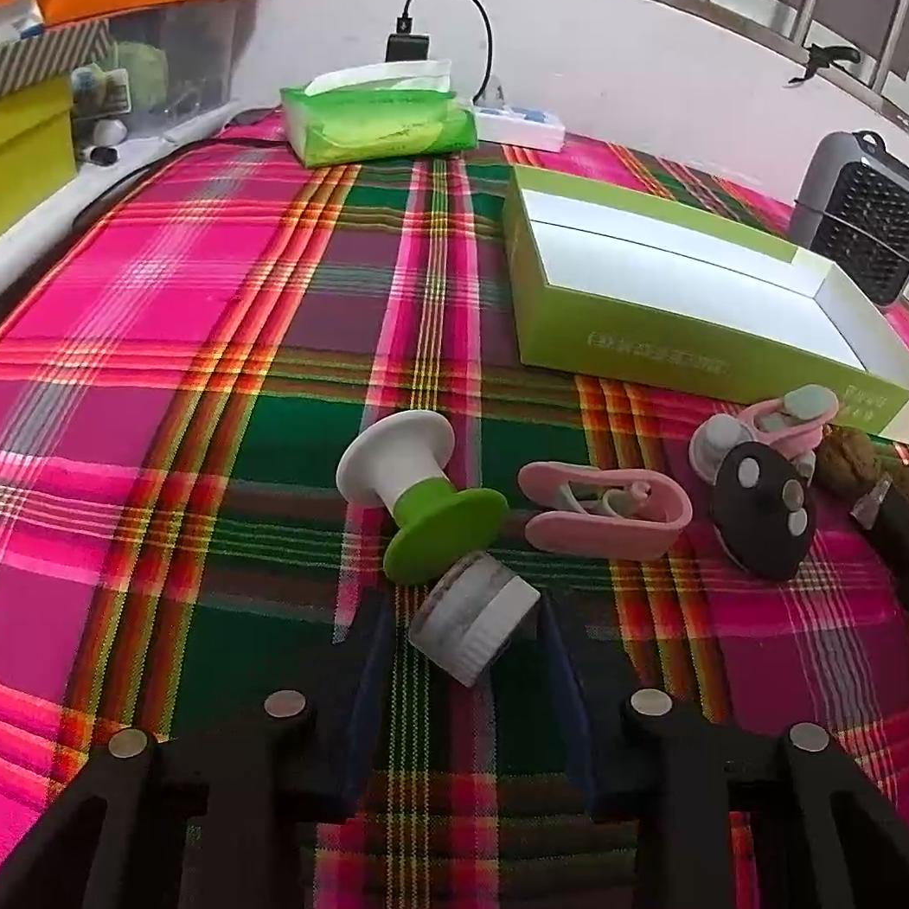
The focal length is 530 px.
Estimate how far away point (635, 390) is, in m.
0.199
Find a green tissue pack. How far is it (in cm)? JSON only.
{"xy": [342, 125], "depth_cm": 30.8}
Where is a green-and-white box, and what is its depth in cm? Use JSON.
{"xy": [630, 285], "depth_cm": 25.7}
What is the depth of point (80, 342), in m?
0.173
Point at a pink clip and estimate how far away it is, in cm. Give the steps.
Pixel: (636, 516)
Edges: (547, 507), (691, 519)
Span in pixels = sqrt((691 - 547)^2 + (519 - 507)^2) = 144 px
True span ≈ 4.2 cm
Depth = focal length * true span / span in pixels = 530 * 4.2 / 144 = 15.5 cm
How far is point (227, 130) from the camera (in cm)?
38.5
